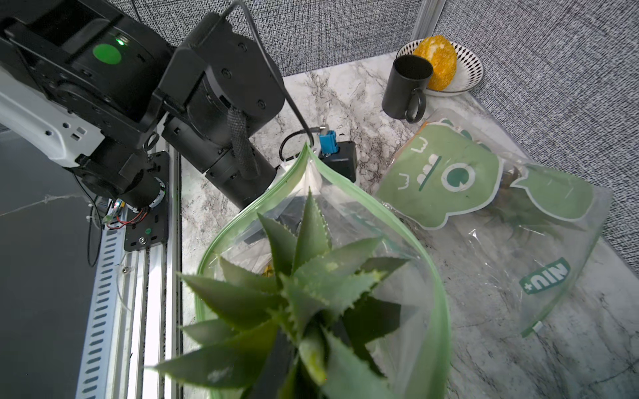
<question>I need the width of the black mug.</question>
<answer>Roughly 7.7 centimeters.</answer>
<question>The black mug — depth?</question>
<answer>Roughly 49.3 centimeters.</answer>
